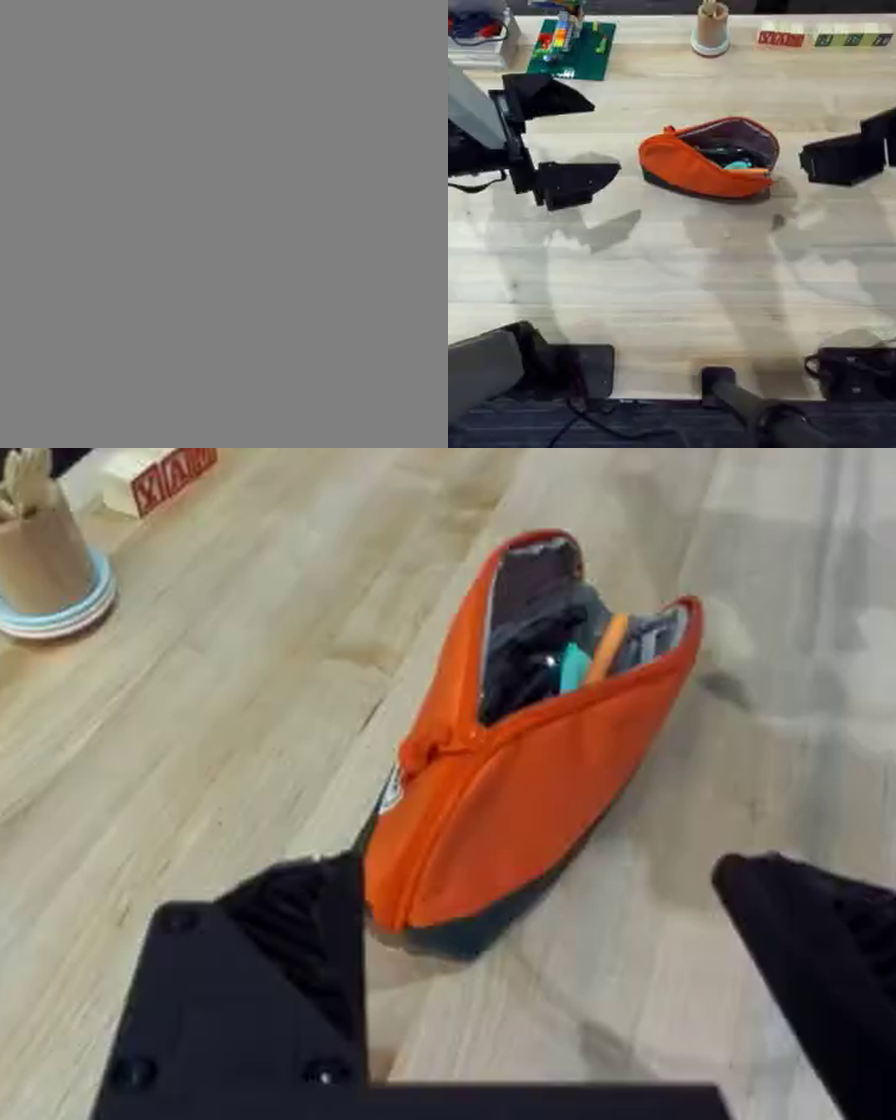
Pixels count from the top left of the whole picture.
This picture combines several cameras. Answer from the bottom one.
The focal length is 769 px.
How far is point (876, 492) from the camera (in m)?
0.568
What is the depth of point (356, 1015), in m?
0.114
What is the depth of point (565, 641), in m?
0.437
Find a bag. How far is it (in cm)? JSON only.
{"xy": [522, 787], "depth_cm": 32.1}
